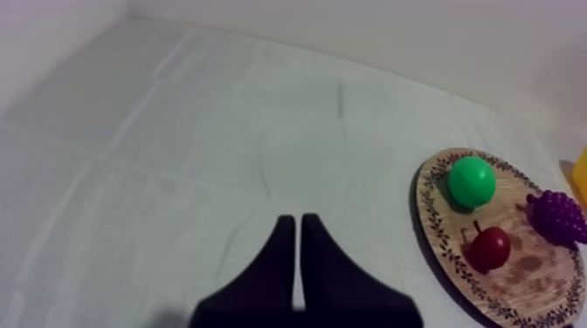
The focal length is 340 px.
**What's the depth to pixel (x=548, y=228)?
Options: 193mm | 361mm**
361mm

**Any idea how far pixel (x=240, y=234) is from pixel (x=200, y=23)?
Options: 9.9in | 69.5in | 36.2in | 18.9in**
18.9in

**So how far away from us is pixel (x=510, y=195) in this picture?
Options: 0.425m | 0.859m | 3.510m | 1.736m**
0.425m

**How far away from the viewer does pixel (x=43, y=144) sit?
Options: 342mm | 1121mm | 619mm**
342mm

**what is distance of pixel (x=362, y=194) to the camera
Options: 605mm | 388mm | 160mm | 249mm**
388mm

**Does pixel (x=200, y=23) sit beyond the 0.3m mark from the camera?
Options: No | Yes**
Yes

